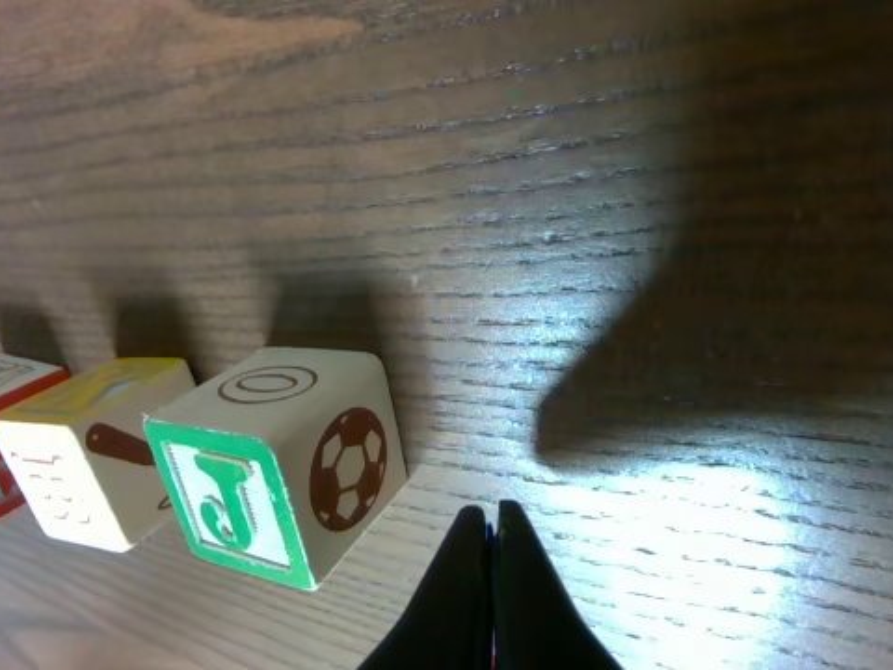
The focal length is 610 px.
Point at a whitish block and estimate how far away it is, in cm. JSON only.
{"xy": [276, 447], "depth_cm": 8.9}
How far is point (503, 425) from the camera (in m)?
0.106
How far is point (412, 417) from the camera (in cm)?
11.4
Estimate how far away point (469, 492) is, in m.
0.115
